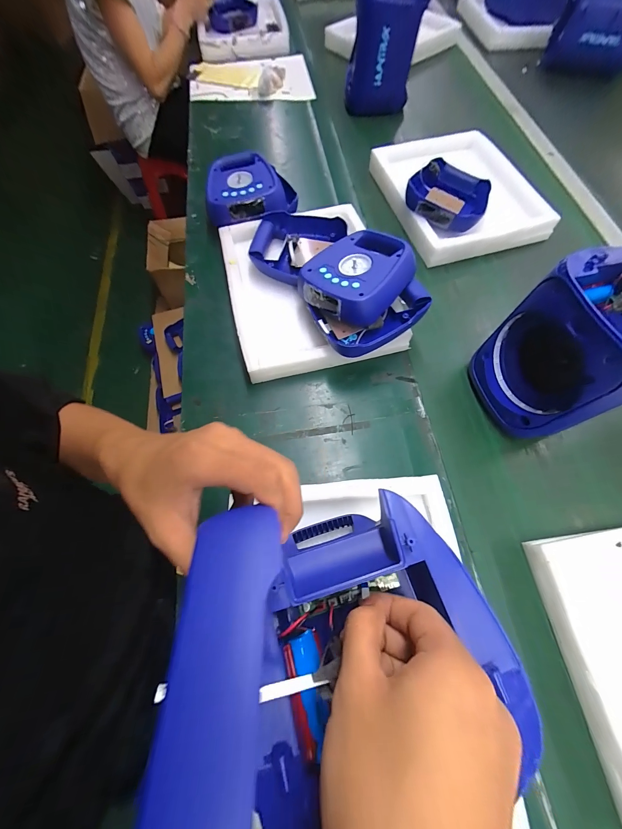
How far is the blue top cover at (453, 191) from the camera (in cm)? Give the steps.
Opposite edges: (408, 180), (483, 215)
True size ≈ 17.9 cm
Size in the image = √((483 - 408)² + (215 - 180)²) = 83 px
Focal length ≈ 300 px
Depth = focal length × true size / size in the image = 300 × 17.9 / 83 = 64.7 cm
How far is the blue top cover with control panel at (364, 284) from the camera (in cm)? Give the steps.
Opposite edges: (392, 235), (327, 312)
True size ≈ 16.2 cm
Size in the image = √((392 - 327)² + (312 - 235)²) = 101 px
Depth = focal length × true size / size in the image = 300 × 16.2 / 101 = 48.1 cm
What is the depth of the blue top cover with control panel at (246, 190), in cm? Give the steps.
Opposite edges: (205, 196), (297, 196)
True size ≈ 18.8 cm
Size in the image = 297 - 205 = 92 px
Depth = focal length × true size / size in the image = 300 × 18.8 / 92 = 61.3 cm
